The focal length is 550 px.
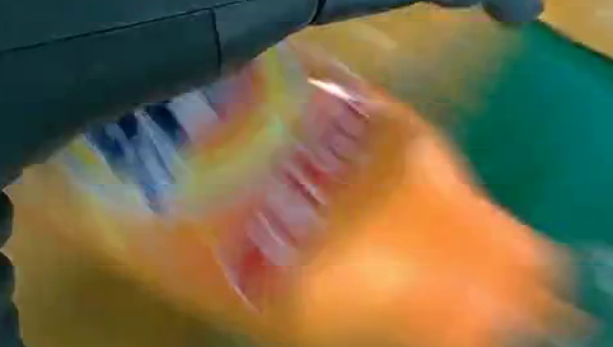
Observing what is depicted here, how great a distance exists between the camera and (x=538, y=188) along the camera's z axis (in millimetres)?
203

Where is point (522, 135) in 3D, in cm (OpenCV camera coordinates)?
(8.9, -1.6, 21.5)

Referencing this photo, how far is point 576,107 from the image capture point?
22.2cm

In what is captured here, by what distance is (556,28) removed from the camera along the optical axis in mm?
243

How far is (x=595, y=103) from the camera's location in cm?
22.4

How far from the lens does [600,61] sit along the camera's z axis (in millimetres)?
235

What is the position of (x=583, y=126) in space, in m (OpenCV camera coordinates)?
(0.118, -0.020, 0.217)

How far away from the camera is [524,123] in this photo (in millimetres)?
218

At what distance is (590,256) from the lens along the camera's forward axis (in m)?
0.188

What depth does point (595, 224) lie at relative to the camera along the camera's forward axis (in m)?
0.195

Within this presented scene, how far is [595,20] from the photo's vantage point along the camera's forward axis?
24.6 centimetres

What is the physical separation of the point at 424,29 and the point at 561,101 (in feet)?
0.227

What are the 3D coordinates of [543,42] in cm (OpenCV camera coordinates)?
(11.2, -6.2, 24.1)
